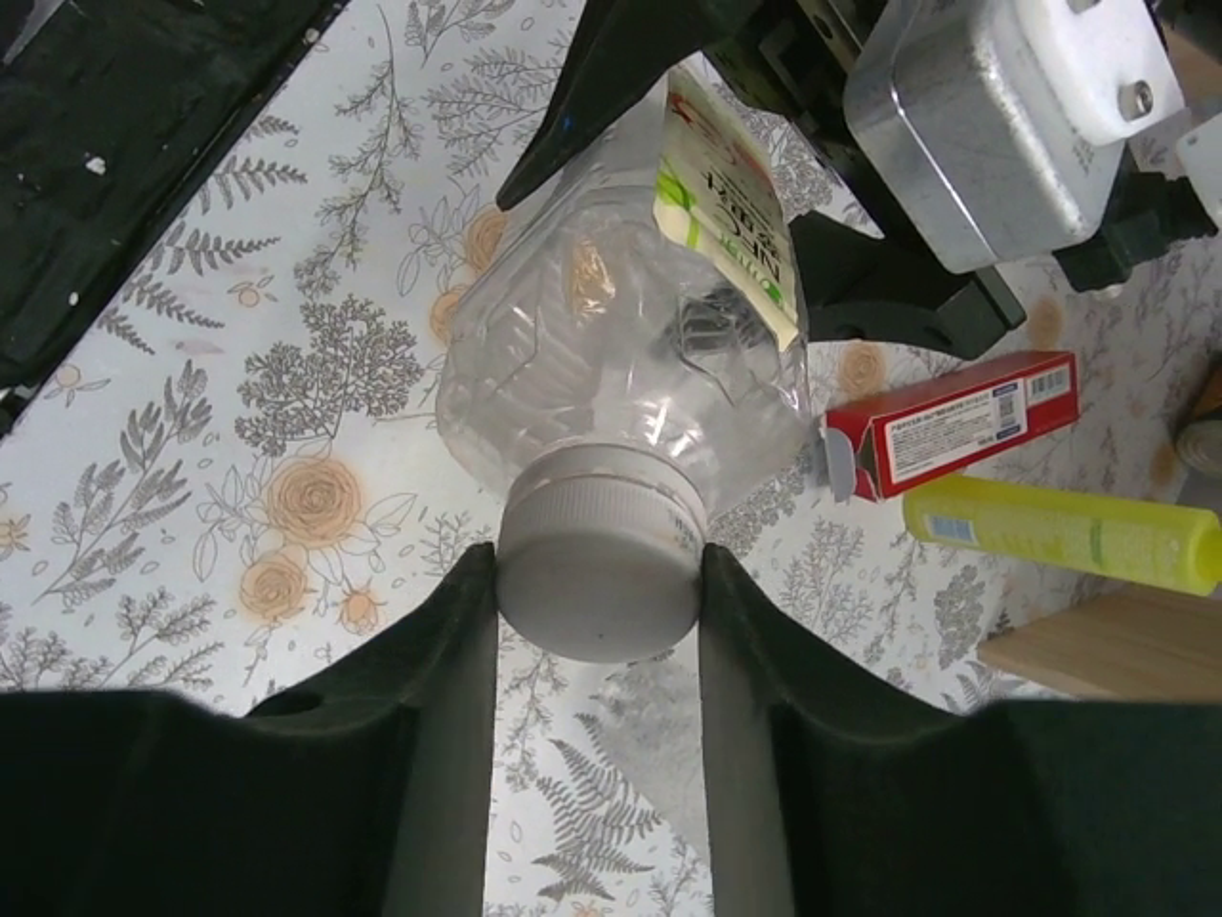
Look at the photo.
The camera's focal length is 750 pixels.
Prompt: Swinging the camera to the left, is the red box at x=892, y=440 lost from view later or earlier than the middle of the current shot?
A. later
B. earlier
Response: B. earlier

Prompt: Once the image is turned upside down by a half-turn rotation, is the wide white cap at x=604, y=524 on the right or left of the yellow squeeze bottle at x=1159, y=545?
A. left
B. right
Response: B. right

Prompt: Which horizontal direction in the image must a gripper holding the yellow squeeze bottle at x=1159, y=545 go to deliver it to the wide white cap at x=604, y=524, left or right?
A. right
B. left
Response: B. left

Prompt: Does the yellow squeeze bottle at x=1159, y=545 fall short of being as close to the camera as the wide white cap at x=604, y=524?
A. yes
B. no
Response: A. yes

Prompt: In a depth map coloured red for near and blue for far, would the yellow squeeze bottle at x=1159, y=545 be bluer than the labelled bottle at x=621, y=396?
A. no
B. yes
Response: B. yes

